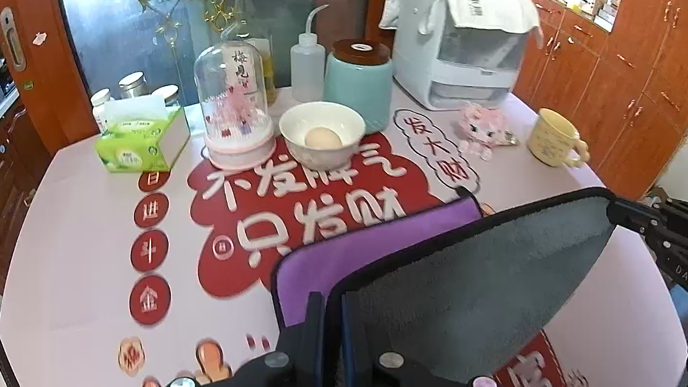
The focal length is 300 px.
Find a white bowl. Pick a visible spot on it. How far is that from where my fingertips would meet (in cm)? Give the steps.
Where the fingertips would meet: at (325, 304), depth ~ 13.1 cm
White bowl: at (299, 119), depth ~ 40.6 cm
Ahead = object depth - fingertip depth = 40.6 - 13.1 = 27.5 cm
Right of the fingertips ~ -3.7 cm
Down from the fingertips ~ -18.3 cm
Distance = sqrt(ahead**2 + right**2 + down**2) = sqrt(27.5**2 + (-3.7)**2 + (-18.3)**2) = 33.2 cm
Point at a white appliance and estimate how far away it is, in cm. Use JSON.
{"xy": [449, 66], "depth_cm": 44.2}
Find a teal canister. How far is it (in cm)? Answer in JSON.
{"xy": [359, 70], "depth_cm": 38.0}
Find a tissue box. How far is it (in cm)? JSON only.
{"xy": [130, 146], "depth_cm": 36.3}
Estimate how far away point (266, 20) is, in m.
0.468
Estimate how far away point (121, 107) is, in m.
0.357
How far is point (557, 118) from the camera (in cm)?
44.5
